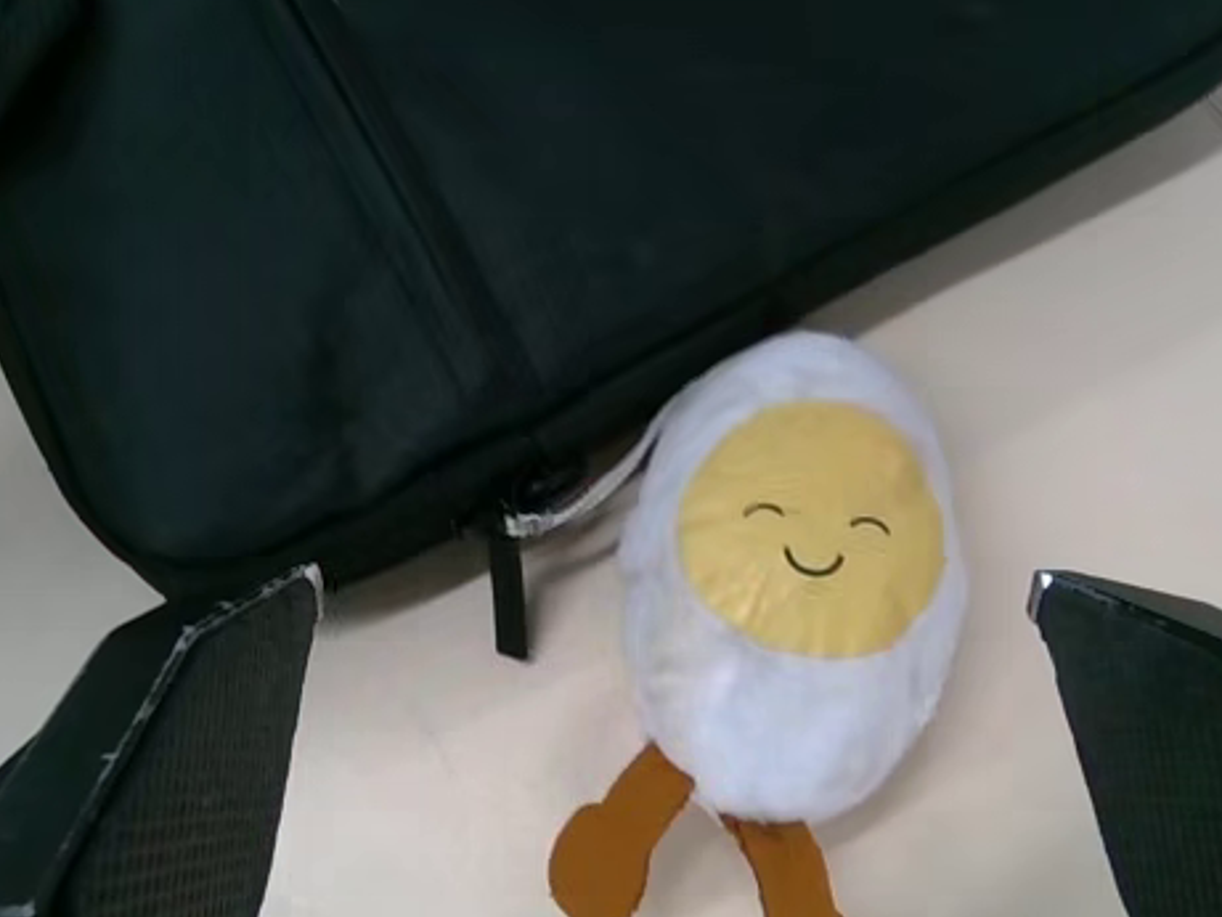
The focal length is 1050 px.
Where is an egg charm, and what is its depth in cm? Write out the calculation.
Location: (791, 565)
Edges: (625, 613), (929, 714)
Size in the image = √((929 - 625)² + (714 - 613)²) = 320 px
Actual size ≈ 5.6 cm
Distance = focal length × actual size / size in the image = 1050 × 5.6 / 320 = 18.4 cm
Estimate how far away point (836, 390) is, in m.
0.191
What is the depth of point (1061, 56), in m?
0.221
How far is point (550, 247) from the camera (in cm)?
20.5
